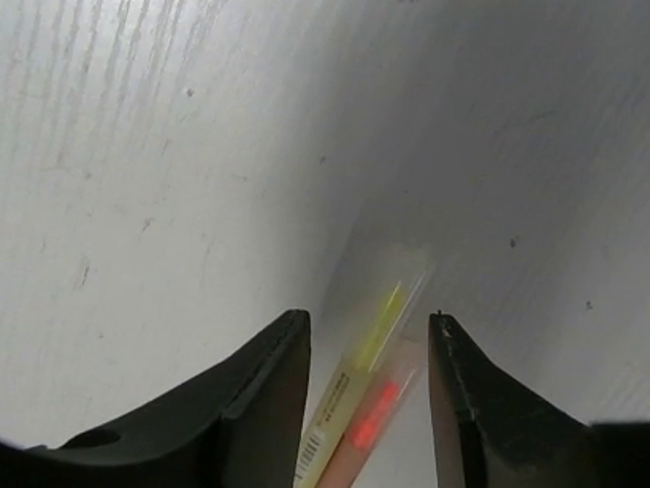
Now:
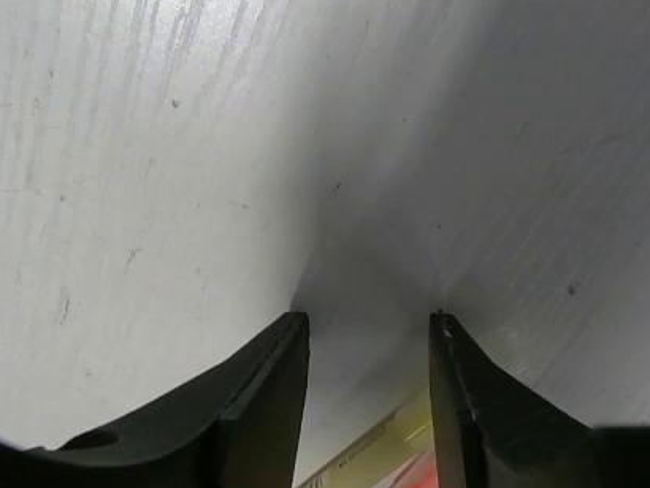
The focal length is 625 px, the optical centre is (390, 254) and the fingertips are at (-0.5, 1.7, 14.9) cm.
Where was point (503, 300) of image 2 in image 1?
[457, 253]
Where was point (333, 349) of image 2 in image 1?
[318, 298]
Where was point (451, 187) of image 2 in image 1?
[414, 158]
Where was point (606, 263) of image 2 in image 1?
[539, 220]
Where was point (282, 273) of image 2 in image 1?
[276, 233]
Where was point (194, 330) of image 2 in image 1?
[199, 289]
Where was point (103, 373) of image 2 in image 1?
[115, 334]
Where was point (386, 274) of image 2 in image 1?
[362, 232]
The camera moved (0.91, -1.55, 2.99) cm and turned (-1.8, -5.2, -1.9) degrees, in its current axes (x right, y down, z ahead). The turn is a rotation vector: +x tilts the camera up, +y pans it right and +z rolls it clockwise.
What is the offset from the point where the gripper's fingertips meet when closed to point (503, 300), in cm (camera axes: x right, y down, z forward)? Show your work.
Match in image 1: (457, 253)
Lens distortion: small
Corrected for the turn = (457, 253) rotated by (1.8, 5.2, 1.9) degrees = (515, 236)
Disparity in y = 236 - 300 = -64 px
Pixels from centre = 236 - 254 = -18 px
Depth = (focal length * move down - pixels from centre * move ahead) / disparity = (625 * (-1.55) - (-18) * 2.99) / (-64) = (-968.75 - (-53.82)) / (-64) = -914.93 / (-64) = 14.3 cm
Right of the camera = (x - centre x) * depth / focal length = (503 - 390) * 14.3 / 625 = 2.6 cm
Down from the camera = (y - centre y) * depth / focal length = (300 - 254) * 14.3 / 625 = 1.1 cm
Offset = (right, down, depth) - fingertips = (2.6, 1.1, 14.3) - (-0.5, 1.7, 14.9) = (3.1, -0.6, -0.6) cm
If I closed now, would that point be between the fingertips? maybe
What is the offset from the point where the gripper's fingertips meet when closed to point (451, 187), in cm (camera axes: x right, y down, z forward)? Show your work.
Match in image 1: (414, 158)
Lens distortion: small
Corrected for the turn = (414, 158) rotated by (1.8, 5.2, 1.9) degrees = (475, 139)
Disparity in y = 139 - 187 = -48 px
Pixels from centre = 139 - 254 = -115 px
Depth = (focal length * move down - pixels from centre * move ahead) / disparity = (625 * (-1.55) - (-115) * 2.99) / (-48) = (-968.75 - (-343.85)) / (-48) = -624.9 / (-48) = 13.0 cm
Right of the camera = (x - centre x) * depth / focal length = (451 - 390) * 13.0 / 625 = 1.3 cm
Down from the camera = (y - centre y) * depth / focal length = (187 - 254) * 13.0 / 625 = -1.4 cm
Offset = (right, down, depth) - fingertips = (1.3, -1.4, 13.0) - (-0.5, 1.7, 14.9) = (1.8, -3.1, -1.9) cm
If I closed now, would that point be between the fingertips? no
